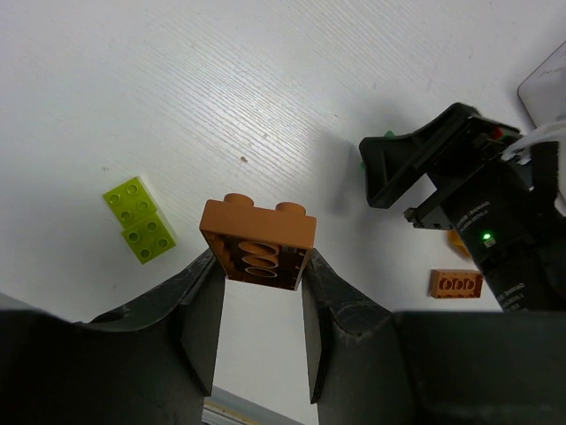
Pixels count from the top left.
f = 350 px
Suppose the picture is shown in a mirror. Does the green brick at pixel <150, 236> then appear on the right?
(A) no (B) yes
(B) yes
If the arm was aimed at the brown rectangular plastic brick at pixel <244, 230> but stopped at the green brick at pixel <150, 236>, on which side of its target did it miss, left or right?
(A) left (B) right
(A) left
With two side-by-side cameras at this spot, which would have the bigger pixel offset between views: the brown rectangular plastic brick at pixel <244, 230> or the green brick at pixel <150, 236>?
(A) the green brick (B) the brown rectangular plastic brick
(B) the brown rectangular plastic brick
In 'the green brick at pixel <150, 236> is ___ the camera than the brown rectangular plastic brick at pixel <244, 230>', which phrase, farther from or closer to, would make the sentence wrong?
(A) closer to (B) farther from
(A) closer to
